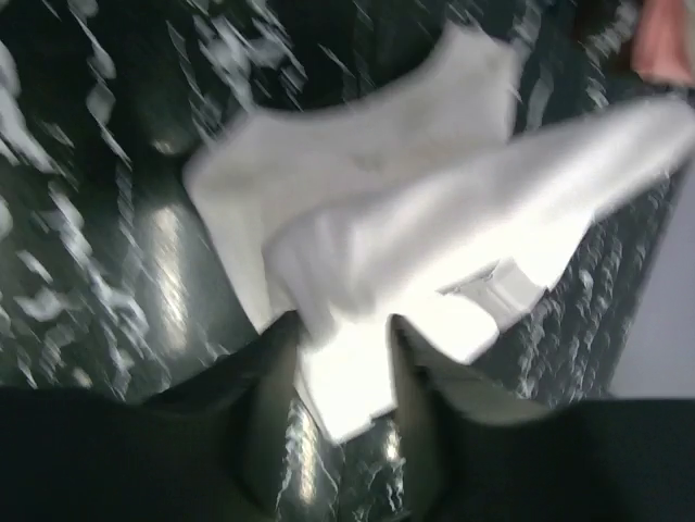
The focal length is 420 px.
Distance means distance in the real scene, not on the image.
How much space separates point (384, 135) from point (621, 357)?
2.005ft

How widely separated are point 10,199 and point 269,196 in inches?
4.69

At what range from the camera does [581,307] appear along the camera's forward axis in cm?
51.6

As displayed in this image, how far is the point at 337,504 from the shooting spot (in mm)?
396

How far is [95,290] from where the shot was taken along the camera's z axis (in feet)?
0.697

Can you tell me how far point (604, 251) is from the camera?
0.496 m

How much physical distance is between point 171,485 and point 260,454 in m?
0.034

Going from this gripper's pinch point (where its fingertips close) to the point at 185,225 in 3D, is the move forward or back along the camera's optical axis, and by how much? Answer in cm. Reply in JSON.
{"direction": "forward", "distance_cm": 7.6}

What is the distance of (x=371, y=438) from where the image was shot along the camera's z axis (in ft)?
1.266

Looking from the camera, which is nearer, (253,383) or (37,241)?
(253,383)

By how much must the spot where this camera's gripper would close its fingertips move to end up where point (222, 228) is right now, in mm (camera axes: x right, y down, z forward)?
(-69, -39, 87)

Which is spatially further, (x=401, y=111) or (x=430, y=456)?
(x=401, y=111)

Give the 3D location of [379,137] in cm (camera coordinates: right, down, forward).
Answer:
(1.9, -8.0, 26.7)

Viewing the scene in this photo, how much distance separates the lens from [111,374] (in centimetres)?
23.3

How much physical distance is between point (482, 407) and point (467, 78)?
27.4 centimetres

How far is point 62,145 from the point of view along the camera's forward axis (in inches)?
7.22

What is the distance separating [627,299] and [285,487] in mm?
519

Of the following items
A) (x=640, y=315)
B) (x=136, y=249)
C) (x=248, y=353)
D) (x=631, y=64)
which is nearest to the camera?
(x=248, y=353)

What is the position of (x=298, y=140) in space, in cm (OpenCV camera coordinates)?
(-2.9, -7.1, 24.1)

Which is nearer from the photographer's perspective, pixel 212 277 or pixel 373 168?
pixel 212 277

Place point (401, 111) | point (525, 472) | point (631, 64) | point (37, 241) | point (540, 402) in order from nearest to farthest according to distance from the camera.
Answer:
point (525, 472) < point (37, 241) < point (401, 111) < point (631, 64) < point (540, 402)

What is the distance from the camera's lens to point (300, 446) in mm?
338

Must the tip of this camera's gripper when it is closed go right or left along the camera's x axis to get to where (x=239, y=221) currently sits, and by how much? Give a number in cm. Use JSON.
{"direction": "left", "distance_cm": 6.0}

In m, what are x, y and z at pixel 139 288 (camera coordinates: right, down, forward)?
(-0.112, 0.013, 0.224)

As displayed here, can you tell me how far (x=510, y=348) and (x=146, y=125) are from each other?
0.409 m

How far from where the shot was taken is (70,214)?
195 mm

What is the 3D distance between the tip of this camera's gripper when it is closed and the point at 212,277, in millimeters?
123
